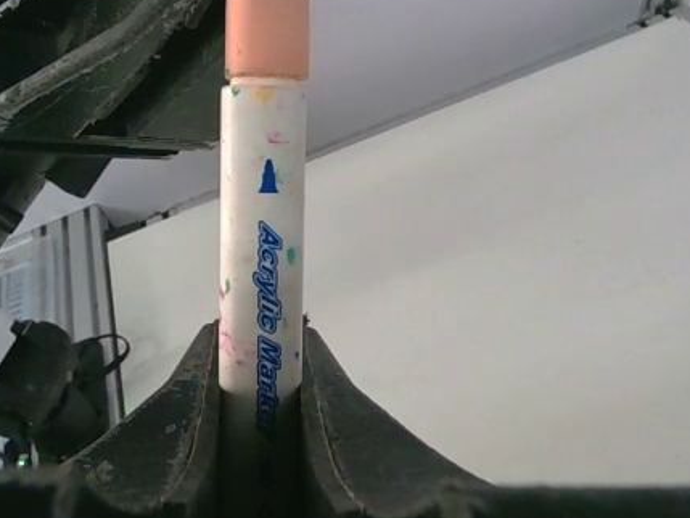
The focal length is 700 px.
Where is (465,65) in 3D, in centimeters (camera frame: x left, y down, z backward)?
(-14.2, -23.4, -85.8)

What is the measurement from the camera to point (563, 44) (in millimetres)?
880

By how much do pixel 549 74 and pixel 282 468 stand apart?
0.777 metres

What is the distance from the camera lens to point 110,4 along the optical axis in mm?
123

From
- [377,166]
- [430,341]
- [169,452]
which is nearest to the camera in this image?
[169,452]

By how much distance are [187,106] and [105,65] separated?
0.025m

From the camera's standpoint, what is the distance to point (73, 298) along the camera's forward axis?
2.434ft

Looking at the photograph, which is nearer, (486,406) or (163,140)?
(163,140)

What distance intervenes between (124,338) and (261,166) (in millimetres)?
626

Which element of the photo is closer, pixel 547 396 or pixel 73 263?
pixel 547 396

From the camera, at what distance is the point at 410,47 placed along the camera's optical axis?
81.6 cm

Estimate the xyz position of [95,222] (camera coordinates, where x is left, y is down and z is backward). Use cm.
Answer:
(30.3, -4.4, -81.2)

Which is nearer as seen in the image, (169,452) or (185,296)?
(169,452)

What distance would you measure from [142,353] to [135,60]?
597mm

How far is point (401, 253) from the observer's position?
2.260ft

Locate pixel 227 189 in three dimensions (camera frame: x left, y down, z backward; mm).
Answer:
(18, -10, -103)

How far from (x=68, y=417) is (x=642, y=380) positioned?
0.469 m

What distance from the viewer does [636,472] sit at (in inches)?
20.38

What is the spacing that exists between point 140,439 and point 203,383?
21 millimetres

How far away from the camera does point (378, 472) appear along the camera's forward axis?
77mm

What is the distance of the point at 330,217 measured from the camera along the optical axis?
2.425ft

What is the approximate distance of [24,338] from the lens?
20.81 inches

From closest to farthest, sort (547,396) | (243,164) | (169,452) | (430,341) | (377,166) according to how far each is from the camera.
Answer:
(169,452)
(243,164)
(547,396)
(430,341)
(377,166)
